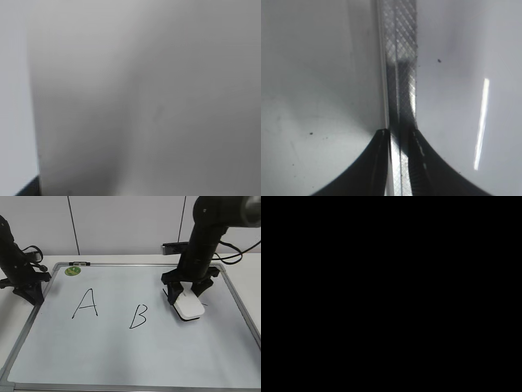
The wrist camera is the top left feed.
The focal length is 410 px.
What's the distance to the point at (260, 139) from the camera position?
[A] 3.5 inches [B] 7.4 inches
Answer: A
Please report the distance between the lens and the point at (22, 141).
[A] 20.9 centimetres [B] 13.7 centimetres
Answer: A
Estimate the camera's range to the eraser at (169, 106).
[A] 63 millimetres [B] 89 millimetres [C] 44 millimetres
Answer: B
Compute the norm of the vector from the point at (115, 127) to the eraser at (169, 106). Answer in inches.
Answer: 0.5 inches
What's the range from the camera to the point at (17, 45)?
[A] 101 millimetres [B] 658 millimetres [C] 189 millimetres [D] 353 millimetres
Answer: C
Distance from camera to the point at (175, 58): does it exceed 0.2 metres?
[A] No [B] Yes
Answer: A
